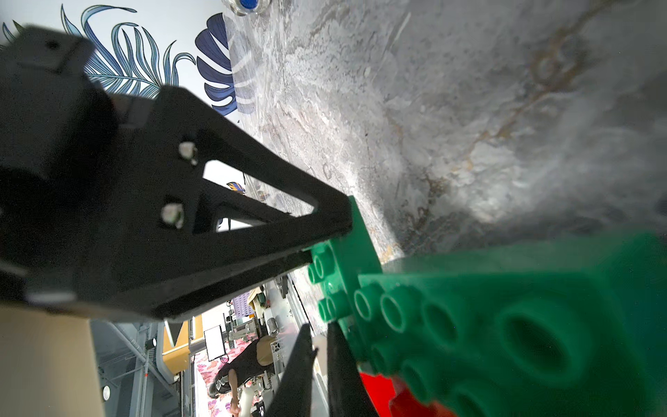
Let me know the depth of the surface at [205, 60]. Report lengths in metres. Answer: Looks like 0.518 metres.
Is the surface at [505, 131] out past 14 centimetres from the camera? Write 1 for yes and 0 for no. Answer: 0
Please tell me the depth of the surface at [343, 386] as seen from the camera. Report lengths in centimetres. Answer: Somewhere near 6.4 centimetres.
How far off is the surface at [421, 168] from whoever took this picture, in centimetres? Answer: I'd say 8.9 centimetres.
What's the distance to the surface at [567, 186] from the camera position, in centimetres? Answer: About 5.3 centimetres.
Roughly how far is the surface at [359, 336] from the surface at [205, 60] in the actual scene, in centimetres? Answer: About 61.8 centimetres.
